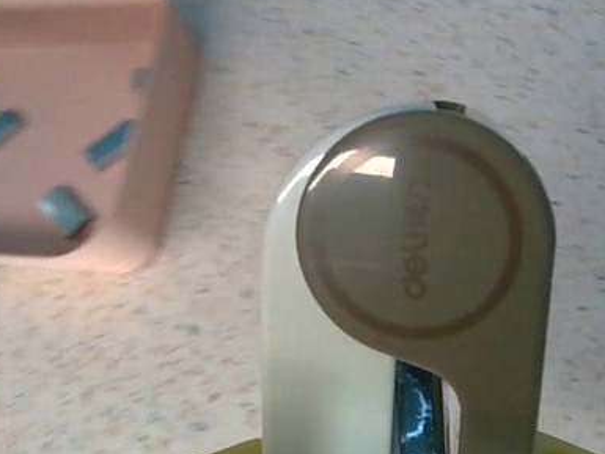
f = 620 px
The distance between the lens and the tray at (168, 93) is 26.8 centimeters.
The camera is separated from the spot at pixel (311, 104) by 27.4 centimeters.
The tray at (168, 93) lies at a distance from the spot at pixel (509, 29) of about 14.7 centimeters.
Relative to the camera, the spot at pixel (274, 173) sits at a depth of 26.8 centimeters.
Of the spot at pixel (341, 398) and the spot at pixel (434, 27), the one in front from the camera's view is the spot at pixel (341, 398).
